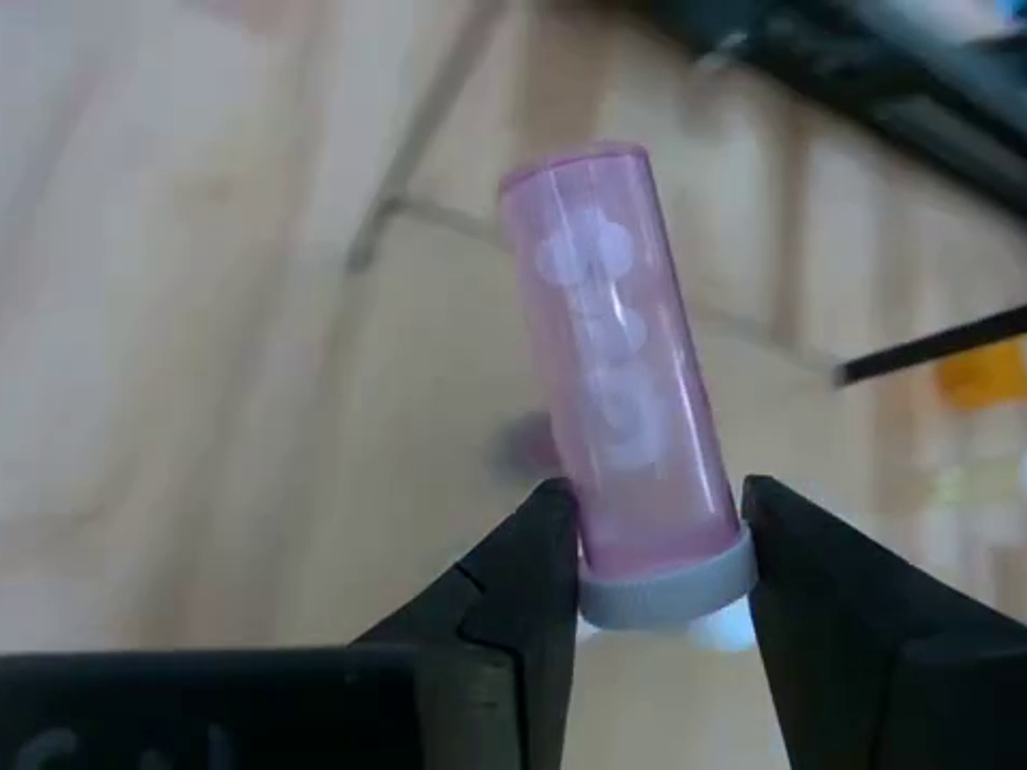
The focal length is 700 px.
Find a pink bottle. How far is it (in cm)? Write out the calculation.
Location: (666, 567)
Endpoints: (582, 150), (675, 624)
Size in the image = √((675 − 582)² + (624 − 150)²) = 483 px
Real size ≈ 6.6 cm
Depth = focal length × real size ÷ size in the image = 700 × 6.6 ÷ 483 = 9.6 cm
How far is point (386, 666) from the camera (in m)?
0.036
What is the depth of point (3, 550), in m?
0.188
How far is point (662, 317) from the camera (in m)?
0.097
